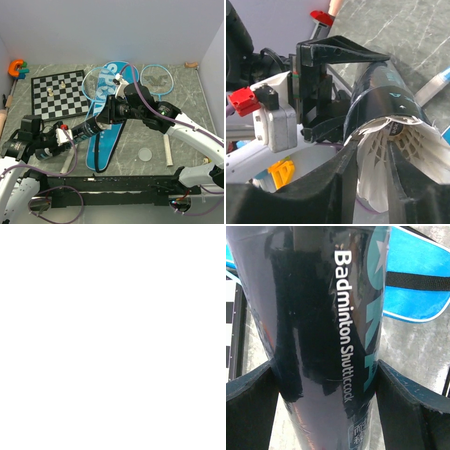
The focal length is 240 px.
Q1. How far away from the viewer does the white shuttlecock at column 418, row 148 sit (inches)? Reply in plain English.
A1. Estimated at 6.6 inches.

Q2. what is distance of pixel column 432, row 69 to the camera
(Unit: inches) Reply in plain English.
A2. Roughly 16.7 inches.

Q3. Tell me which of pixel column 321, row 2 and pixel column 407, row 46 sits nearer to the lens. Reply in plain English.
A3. Pixel column 407, row 46 is nearer the lens.

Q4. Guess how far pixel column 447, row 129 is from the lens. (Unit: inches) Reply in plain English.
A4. About 15.0 inches.

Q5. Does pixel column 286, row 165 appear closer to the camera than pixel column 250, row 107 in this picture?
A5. no

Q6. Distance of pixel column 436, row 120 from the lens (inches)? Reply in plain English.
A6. Somewhere near 16.3 inches.

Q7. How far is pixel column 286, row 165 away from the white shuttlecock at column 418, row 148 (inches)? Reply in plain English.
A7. Best guess: 27.0 inches.

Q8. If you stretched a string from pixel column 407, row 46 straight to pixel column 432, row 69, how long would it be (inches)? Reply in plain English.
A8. Straight line: 3.2 inches.

